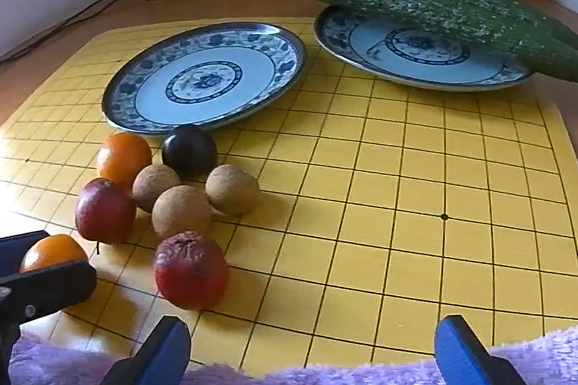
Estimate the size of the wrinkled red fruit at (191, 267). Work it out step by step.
True size ≈ 3.0 cm
Endpoints: (191, 231), (191, 310)
Size in the image = 310 − 231 = 79 px
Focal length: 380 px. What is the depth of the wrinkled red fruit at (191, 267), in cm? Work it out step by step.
Depth = focal length × true size ÷ size in the image = 380 × 3.0 ÷ 79 = 14.4 cm
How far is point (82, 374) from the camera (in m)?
0.114
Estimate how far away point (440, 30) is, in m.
0.232
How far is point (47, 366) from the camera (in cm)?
11.6
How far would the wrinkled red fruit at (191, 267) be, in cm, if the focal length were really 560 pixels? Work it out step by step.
Depth = focal length × true size ÷ size in the image = 560 × 3.0 ÷ 79 = 21.3 cm
